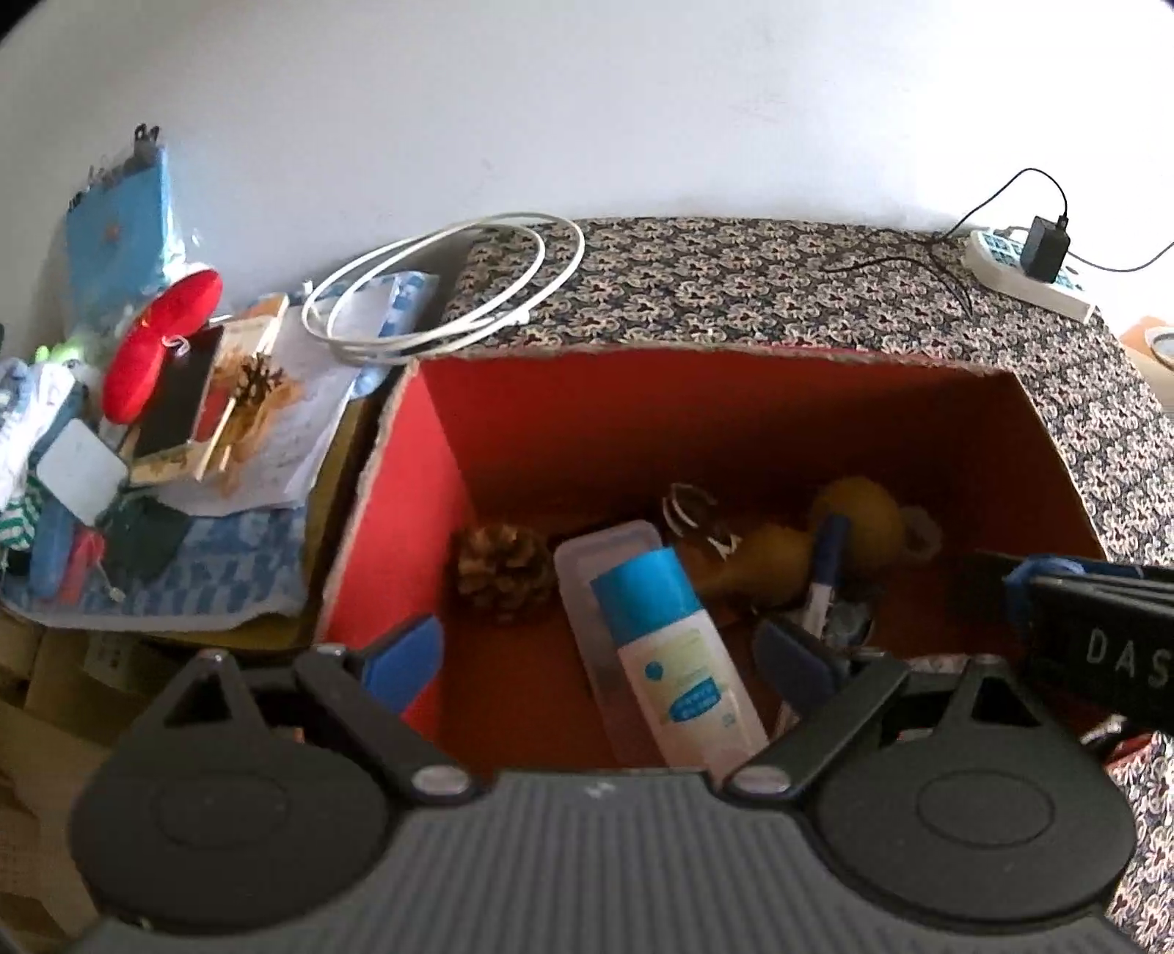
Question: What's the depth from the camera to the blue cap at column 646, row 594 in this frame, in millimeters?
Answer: Depth: 208 mm.

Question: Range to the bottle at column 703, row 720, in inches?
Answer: It's roughly 7.5 in from the lens.

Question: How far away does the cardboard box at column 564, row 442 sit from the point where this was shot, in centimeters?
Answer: 26.1 cm or so.

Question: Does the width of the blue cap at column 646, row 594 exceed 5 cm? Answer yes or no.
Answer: no

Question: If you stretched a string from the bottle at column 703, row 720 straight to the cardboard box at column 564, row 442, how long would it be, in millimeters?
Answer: Roughly 142 mm in a straight line.

